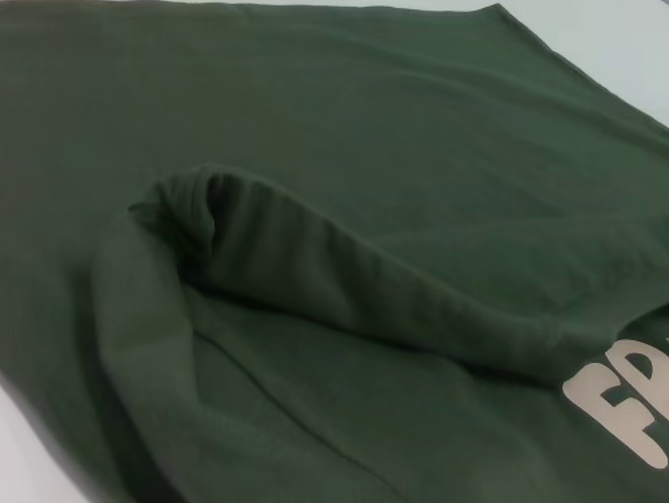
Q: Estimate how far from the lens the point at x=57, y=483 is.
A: Somewhere near 22.3 centimeters.
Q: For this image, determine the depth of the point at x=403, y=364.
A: Looks like 30.1 centimeters.
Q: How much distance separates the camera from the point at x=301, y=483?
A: That's 24.1 centimeters.
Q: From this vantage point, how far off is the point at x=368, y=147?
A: It's about 43.5 centimeters away.
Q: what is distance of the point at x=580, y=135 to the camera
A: The depth is 54.9 centimeters.
